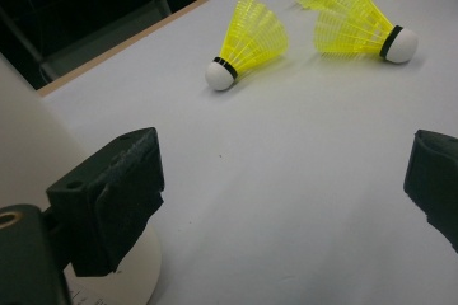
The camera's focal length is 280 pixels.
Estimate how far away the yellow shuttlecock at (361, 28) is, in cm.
22.7
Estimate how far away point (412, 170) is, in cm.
8.9
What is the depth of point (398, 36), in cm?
22.0
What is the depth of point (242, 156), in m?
0.194
